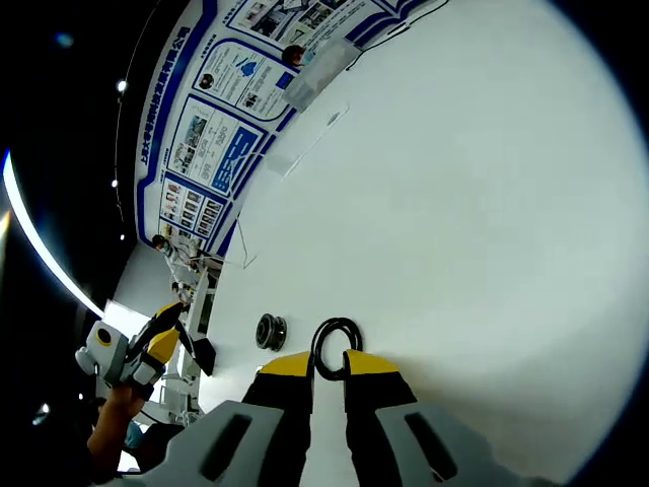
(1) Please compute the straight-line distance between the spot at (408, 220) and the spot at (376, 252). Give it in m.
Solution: 0.033 m
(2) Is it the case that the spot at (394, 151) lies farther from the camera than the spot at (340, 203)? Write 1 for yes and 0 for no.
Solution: 0
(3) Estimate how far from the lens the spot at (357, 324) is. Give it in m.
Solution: 0.144 m
